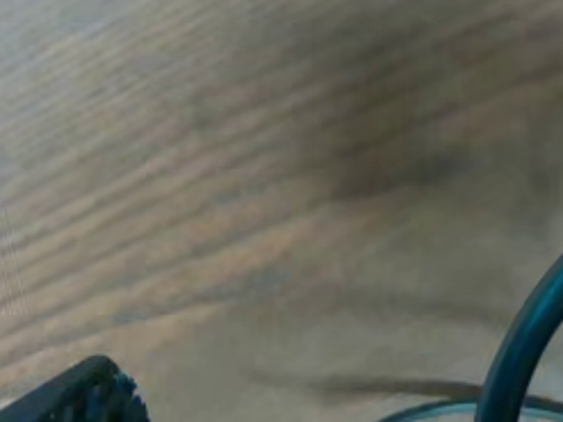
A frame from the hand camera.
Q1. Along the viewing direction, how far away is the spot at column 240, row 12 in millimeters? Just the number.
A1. 312

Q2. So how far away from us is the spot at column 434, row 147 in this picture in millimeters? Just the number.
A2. 272

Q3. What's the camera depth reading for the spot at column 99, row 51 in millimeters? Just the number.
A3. 336

